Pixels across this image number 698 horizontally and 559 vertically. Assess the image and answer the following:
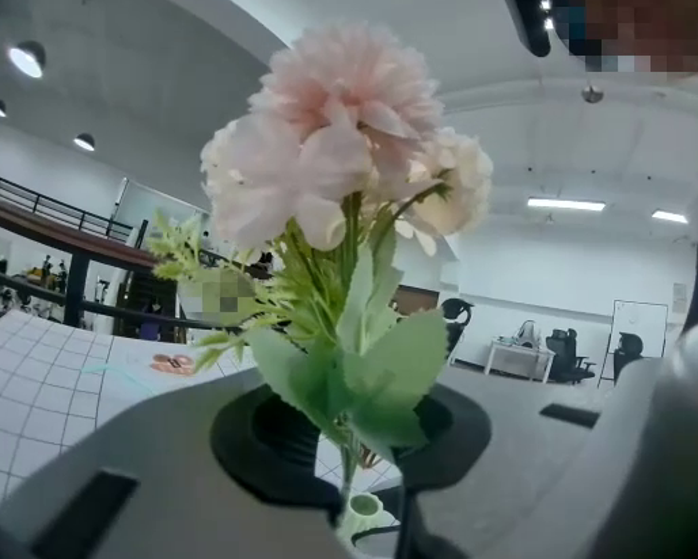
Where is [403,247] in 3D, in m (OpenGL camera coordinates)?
(1.342, 0.765, -4.838)

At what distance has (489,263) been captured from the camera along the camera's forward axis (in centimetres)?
363.4

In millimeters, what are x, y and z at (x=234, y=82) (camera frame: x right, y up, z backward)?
(-1576, 2635, -1799)

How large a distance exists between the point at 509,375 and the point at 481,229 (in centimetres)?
289.2

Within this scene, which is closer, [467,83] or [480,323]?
[467,83]

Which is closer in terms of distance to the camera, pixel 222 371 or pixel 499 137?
pixel 222 371

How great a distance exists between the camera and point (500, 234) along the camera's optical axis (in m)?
3.590

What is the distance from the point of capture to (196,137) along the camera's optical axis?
2922 millimetres

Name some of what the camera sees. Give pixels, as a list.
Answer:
- vase (363, 510)
- flowers (341, 130)

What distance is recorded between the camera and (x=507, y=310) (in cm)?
328.2

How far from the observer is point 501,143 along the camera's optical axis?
2.134 m

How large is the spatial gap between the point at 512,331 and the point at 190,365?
4.385 metres

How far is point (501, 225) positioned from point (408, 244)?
2138 mm

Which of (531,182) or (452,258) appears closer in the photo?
(531,182)

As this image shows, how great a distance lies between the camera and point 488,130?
2021 millimetres

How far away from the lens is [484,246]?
12.334ft

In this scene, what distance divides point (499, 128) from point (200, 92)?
4316 mm

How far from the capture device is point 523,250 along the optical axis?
3.271m
